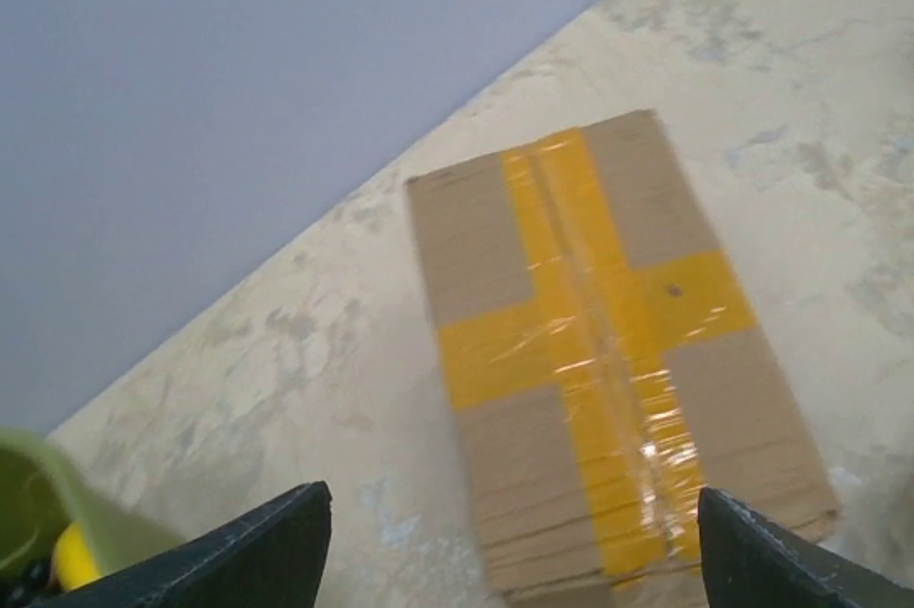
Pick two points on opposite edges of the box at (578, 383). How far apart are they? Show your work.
Physical size ≈ 14.8 cm
Endpoints: (459, 421), (759, 328)
Size in the image = √((759 − 459)² + (421 − 328)²) = 314 px
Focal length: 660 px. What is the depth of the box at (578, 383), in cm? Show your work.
Depth = focal length × physical size / size in the image = 660 × 14.8 / 314 = 31.1 cm
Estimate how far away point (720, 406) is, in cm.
29.5
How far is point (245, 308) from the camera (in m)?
0.58
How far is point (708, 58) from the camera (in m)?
0.65
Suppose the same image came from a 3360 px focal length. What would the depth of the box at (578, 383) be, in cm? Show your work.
Depth = focal length × physical size / size in the image = 3360 × 14.8 / 314 = 158.4 cm
